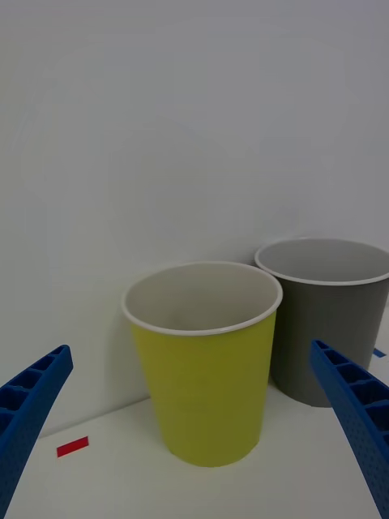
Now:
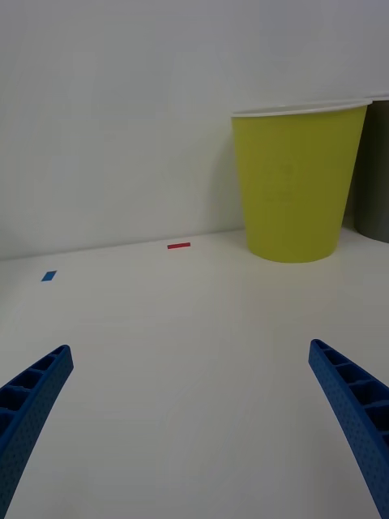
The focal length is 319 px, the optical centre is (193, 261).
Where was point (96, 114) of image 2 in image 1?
out of view
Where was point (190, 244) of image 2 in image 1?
[87, 441]
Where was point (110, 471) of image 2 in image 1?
out of view
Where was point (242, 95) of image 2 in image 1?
[138, 260]
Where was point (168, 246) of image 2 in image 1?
[58, 451]
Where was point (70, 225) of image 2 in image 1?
out of view
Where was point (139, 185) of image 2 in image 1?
[10, 378]
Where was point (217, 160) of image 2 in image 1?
[115, 331]
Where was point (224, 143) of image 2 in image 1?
[121, 312]
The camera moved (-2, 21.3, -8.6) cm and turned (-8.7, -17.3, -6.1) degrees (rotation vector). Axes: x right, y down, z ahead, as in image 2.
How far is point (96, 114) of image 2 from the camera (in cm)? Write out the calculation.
Match in image 1: out of view, so can't triangulate
Depth ≈ 53.8 cm
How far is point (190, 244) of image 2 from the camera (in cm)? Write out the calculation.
Match in image 1: (87, 441)
Lens distortion: small
Without the rotation = (87, 441) rotated by (8.7, 17.3, 6.1) degrees = (177, 368)
Shift in y = 368 - 244 = 124 px
Pixels from centre = 368 - 261 = 107 px
Depth = (focal length * move down - pixels from centre * move ahead) / shift = (319 * 21.3 - 107 * (-8.6)) / 124 = (6794.7 - (-920.2)) / 124 = 7714.9 / 124 = 62.2 cm
